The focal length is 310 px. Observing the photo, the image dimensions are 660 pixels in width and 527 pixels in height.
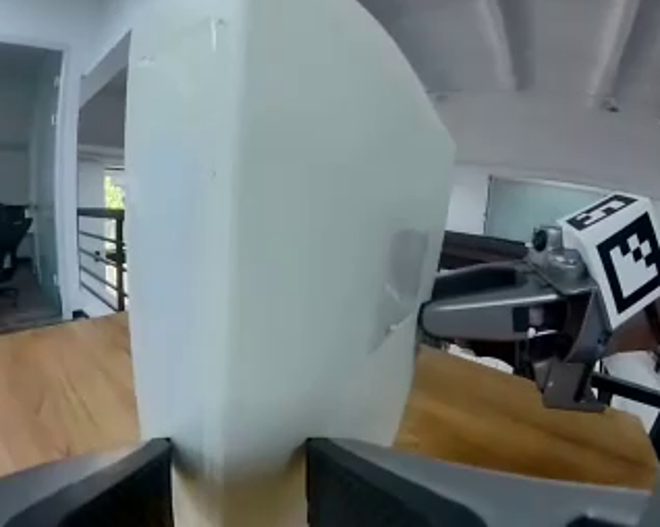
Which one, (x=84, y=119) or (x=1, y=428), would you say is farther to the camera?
(x=84, y=119)

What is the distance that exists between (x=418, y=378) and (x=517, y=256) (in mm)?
370

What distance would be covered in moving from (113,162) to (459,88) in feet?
20.63

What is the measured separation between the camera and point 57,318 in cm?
206.4

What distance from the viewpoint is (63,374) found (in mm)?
326

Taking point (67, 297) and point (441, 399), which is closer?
point (441, 399)

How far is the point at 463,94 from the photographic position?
5.59 m

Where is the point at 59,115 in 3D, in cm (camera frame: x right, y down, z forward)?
(-201.7, -124.9, 174.2)

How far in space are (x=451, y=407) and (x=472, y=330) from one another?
0.29m

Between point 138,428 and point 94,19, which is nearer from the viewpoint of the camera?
point 138,428

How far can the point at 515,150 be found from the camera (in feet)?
18.50

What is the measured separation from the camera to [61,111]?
1.75m

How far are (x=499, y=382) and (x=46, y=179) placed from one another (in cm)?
328.9

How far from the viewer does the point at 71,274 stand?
2058 millimetres

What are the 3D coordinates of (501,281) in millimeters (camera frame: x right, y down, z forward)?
(150, 13, 271)

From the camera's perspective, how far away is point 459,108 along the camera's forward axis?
5876 mm

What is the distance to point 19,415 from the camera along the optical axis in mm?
225
